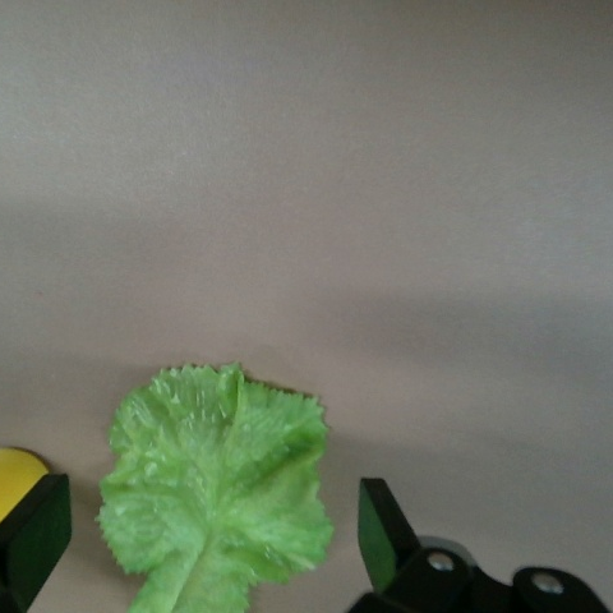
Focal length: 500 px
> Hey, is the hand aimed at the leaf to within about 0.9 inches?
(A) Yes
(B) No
(B) No
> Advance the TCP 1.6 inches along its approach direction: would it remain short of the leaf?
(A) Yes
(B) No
(A) Yes
